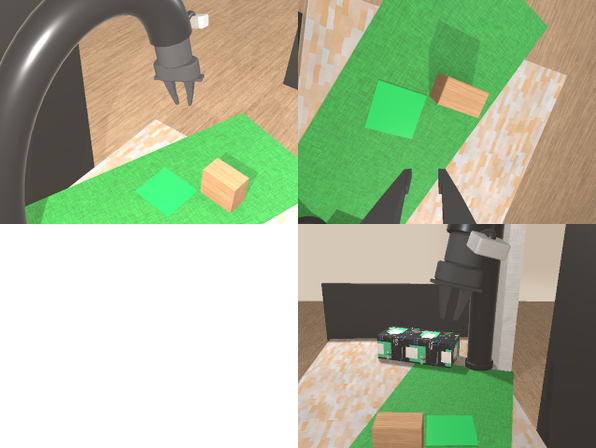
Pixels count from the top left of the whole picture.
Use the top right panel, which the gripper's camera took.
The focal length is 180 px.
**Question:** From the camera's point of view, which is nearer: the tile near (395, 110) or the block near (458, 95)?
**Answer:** The block.

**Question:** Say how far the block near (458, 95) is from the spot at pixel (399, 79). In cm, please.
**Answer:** 13.1 centimetres.

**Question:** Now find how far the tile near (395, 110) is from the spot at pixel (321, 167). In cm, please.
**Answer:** 20.3 centimetres.

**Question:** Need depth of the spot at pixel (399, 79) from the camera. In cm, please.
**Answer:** 36.0 centimetres.

